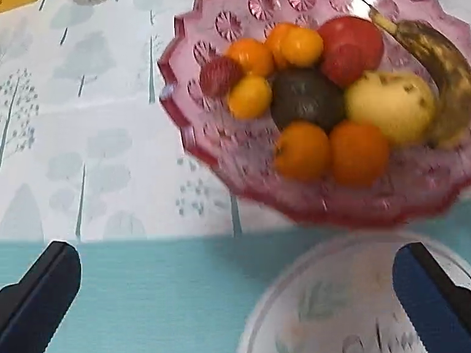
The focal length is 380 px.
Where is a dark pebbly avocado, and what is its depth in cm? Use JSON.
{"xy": [303, 93], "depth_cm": 27.6}
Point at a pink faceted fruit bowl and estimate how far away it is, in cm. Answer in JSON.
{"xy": [423, 182], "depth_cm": 23.5}
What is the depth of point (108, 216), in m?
0.289
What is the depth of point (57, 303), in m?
0.094
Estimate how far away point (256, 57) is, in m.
0.297
